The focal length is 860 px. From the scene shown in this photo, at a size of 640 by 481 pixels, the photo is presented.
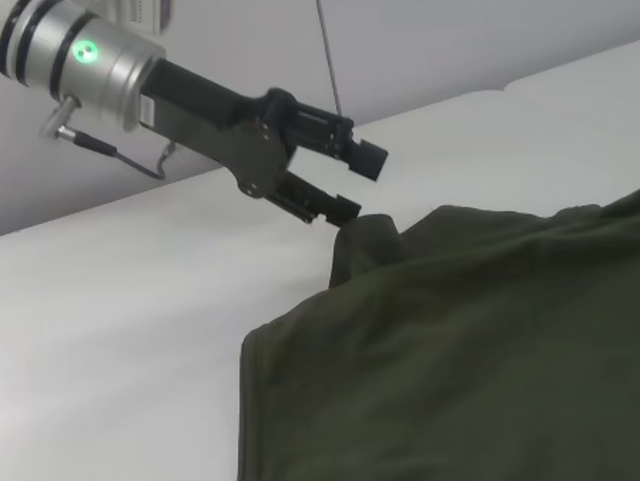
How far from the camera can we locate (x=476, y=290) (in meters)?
0.512

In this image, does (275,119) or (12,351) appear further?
(12,351)

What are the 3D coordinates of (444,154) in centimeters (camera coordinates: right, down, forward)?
(10.7, -7.4, 74.6)

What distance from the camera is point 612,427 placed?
393mm

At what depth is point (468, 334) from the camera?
47.9 cm

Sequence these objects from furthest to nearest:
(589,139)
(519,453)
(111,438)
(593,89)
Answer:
(593,89) → (589,139) → (111,438) → (519,453)

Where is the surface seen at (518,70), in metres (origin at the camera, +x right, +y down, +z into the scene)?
(0.210, -0.180, 0.918)

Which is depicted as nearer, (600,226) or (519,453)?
(519,453)

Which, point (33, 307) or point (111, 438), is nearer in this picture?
point (111, 438)

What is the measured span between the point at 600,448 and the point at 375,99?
1.811ft

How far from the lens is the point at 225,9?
31.03 inches

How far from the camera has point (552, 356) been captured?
1.467ft

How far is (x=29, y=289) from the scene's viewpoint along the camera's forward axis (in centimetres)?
66.5

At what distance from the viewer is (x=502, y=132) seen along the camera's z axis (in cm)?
76.7

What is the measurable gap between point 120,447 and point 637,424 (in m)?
0.257

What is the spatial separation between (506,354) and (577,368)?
0.123ft

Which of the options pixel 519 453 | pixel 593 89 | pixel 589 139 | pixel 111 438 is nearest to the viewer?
pixel 519 453

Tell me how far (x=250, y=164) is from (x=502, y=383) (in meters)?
0.186

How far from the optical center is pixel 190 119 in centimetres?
48.8

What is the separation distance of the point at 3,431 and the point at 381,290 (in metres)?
0.233

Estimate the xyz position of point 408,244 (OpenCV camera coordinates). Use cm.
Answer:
(6.0, 0.3, 59.2)

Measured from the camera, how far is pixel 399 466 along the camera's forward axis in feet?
1.299

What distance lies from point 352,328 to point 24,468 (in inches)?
7.60
